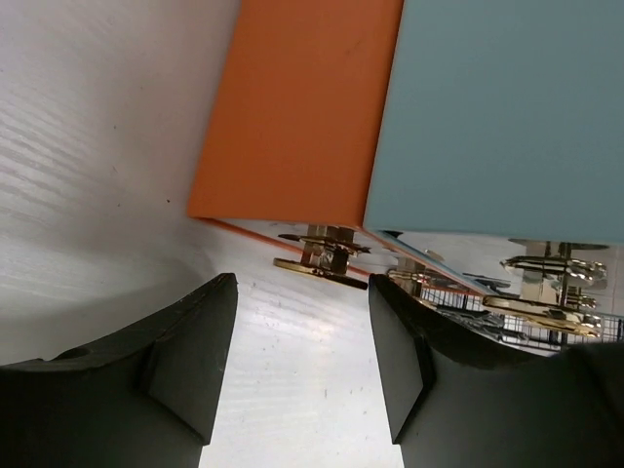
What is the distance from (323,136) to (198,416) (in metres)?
0.08

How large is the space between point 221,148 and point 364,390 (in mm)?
197

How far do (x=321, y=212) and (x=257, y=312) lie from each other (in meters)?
0.09

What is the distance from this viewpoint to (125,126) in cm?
12.2

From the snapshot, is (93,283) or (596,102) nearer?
(596,102)

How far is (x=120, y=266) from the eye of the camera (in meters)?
0.12

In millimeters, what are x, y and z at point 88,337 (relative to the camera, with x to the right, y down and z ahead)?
(-70, 31, 117)

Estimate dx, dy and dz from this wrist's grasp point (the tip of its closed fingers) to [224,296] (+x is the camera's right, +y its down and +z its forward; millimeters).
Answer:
(-25, 3, -20)

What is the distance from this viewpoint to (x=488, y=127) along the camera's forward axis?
7.8 cm

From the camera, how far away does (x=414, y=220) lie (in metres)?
0.08

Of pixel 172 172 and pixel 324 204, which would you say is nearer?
pixel 324 204

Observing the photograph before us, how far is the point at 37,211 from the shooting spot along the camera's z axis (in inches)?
4.13

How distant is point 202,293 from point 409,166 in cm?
7.2

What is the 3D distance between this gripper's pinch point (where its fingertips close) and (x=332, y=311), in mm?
80

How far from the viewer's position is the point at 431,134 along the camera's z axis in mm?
85

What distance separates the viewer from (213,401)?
11.5 cm

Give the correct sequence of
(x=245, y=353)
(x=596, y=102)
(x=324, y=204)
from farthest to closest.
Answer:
(x=245, y=353), (x=324, y=204), (x=596, y=102)

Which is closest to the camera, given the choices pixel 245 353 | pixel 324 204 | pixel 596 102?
pixel 596 102

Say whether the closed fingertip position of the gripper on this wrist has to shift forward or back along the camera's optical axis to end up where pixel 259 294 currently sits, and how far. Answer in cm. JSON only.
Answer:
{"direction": "forward", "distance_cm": 2.6}

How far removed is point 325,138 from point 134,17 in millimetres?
78

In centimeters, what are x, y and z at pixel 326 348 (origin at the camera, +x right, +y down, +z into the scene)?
(0.7, 6.3, 22.1)

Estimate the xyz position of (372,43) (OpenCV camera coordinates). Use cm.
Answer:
(1.6, -5.2, 10.1)

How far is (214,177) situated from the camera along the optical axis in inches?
5.08

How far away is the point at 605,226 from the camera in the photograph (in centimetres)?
6.3

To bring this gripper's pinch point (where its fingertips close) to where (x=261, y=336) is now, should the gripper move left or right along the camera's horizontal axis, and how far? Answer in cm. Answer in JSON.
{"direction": "left", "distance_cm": 1.9}

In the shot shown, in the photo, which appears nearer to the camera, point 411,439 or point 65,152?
point 411,439

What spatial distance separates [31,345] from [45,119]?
2.49 inches
